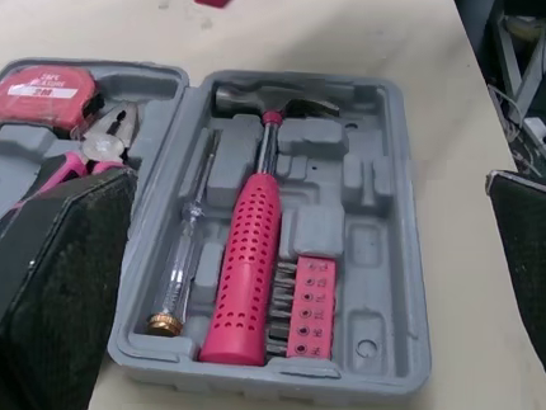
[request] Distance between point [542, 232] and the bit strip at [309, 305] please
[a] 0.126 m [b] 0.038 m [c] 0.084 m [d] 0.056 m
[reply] a
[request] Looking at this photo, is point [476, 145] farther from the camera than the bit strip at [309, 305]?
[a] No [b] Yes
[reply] b
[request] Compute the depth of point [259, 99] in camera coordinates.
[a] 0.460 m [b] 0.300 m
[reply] b
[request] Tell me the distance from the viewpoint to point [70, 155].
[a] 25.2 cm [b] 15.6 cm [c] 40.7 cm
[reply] a
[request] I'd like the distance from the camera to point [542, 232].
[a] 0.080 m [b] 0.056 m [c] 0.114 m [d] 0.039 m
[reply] a
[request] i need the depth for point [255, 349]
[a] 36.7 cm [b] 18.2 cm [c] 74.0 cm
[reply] b
